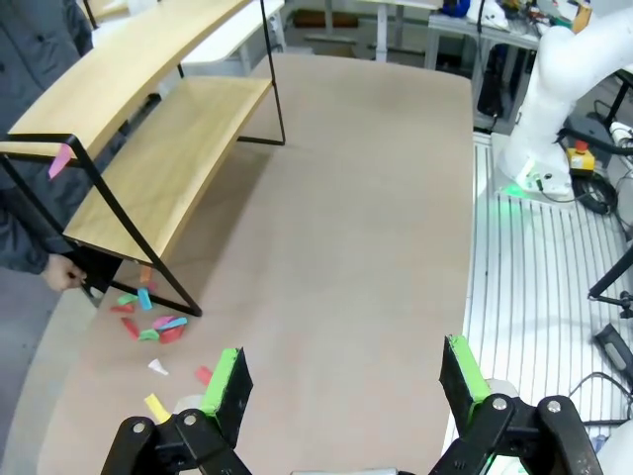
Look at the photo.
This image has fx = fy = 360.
For this image, determine the depth of point (400,224). Point (400,224) sits about 0.610 m away.
What distance is point (360,306) from the camera at? About 0.532 m from the camera.
Depth reading at point (393,53)? I'd say 2.696 m.
If you measured straight from point (360,306) to point (400,224) with a ruler, what would you get? Straight line: 0.168 m.
In terms of distance from the camera, does point (523,192) exceed point (432,223)? Write 1 for yes and 0 for no. 1
Depth to point (27,210), please. Close to 0.545 m.
i need the depth for point (29,246) Looks like 0.575 m.
